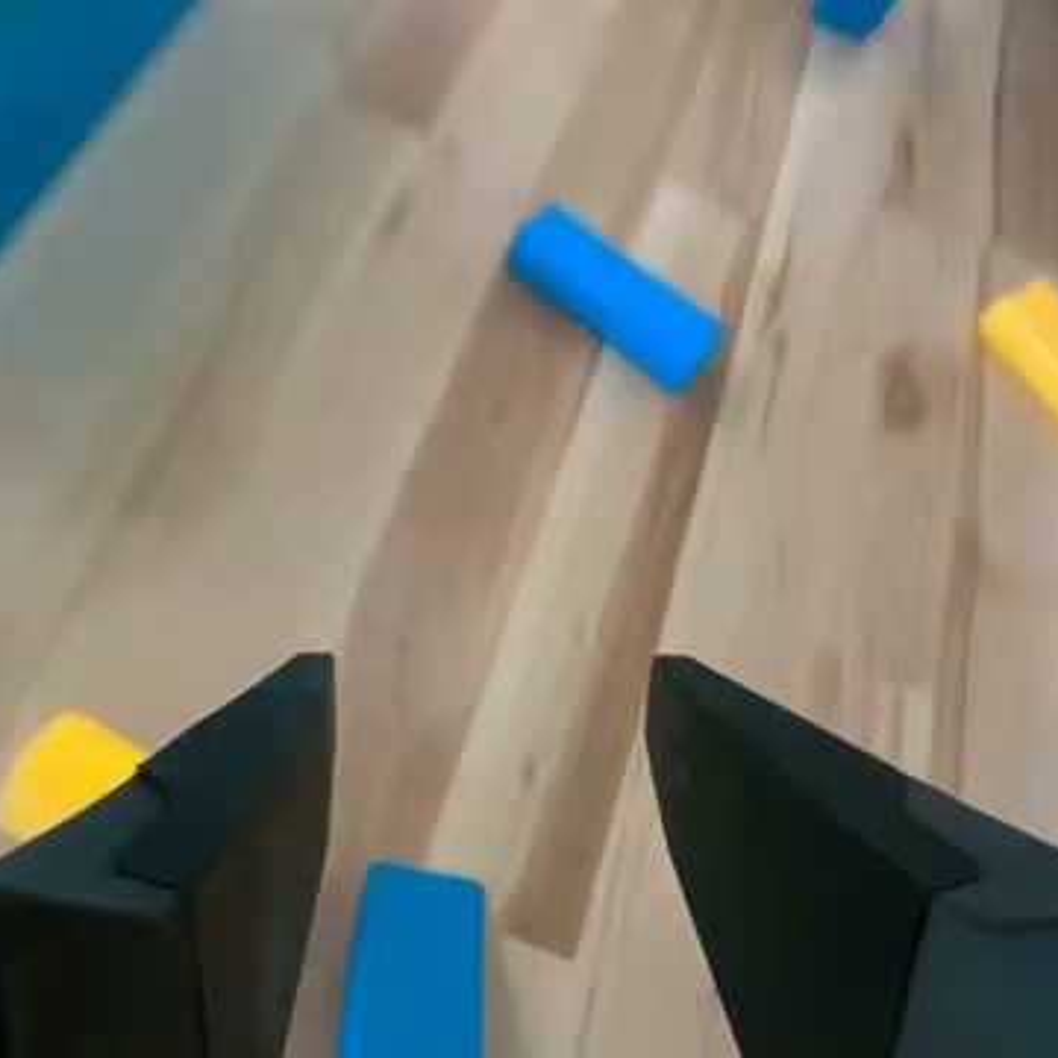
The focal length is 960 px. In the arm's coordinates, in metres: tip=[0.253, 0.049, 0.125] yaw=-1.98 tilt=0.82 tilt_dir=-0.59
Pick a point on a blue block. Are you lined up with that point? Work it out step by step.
Blue block: at (407, 956)
Where the gripper would land, going straight down: (362, 862)
Error right in the picture ≈ 0.010 m
Error up in the picture ≈ -0.022 m
Picture right, in the arm's axes = (cos(yaw), sin(yaw)) = (cos(-1.98), sin(-1.98)) = (-0.398, -0.917)
Picture up, in the arm's axes = (-sin(yaw), cos(yaw)) = (0.917, -0.398)
Move = error right × picture right + error up × picture up = 0.010 × (-0.398, -0.917) + (-0.022) × (0.917, -0.398) = (-0.024, 0.000) m
New position = tip + move = (0.253, 0.049) + (-0.024, 0.000) = (0.229, 0.049) m
Distance to move = √((-0.024)² + 0.000²) = 0.024 m
Lined up (within 0.02 m)? 0.024 ≥ 0.02, so no
